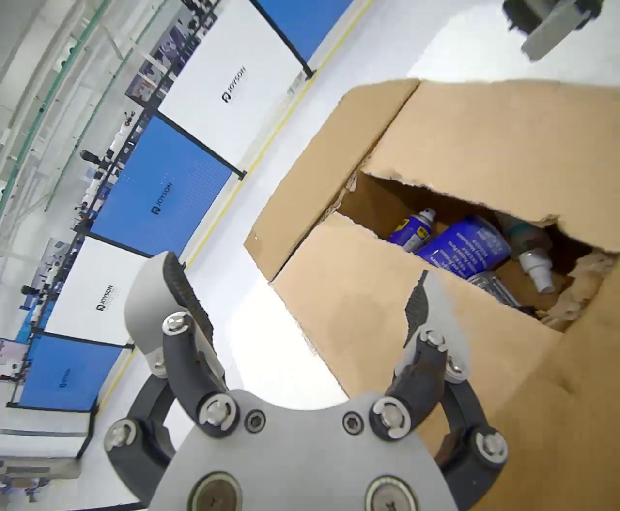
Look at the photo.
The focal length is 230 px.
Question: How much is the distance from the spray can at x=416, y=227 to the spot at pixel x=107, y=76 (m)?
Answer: Looks like 9.14 meters.

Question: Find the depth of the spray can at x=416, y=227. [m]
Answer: It's roughly 0.32 meters from the lens.

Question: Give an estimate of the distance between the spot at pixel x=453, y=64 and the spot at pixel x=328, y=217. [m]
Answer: About 0.49 meters.

